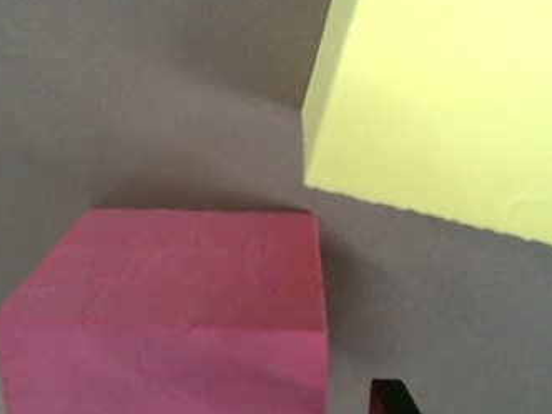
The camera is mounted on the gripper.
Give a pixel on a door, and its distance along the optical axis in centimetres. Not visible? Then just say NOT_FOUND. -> NOT_FOUND
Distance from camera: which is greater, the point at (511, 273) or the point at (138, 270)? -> point at (511, 273)
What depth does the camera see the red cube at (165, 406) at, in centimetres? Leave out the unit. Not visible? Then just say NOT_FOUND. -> 11.4
